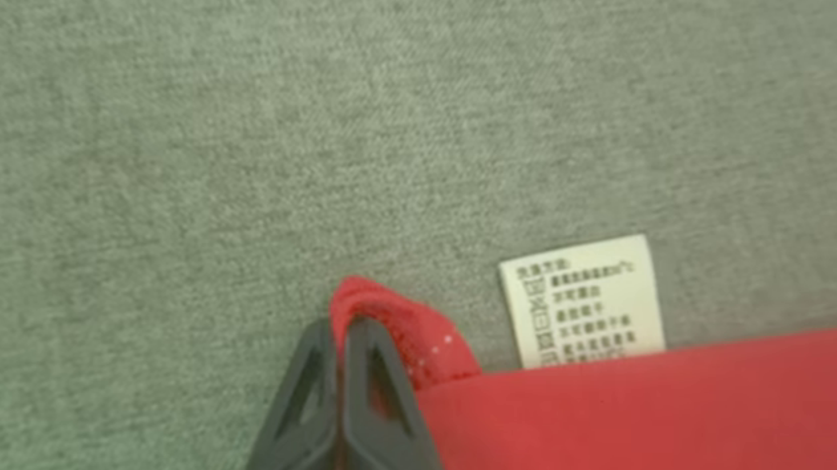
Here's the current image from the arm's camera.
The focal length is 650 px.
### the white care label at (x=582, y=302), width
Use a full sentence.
In reality, the white care label at (x=582, y=302) is 20 mm wide.

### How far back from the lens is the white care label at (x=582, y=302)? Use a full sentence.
The range from the camera to the white care label at (x=582, y=302) is 114 mm.

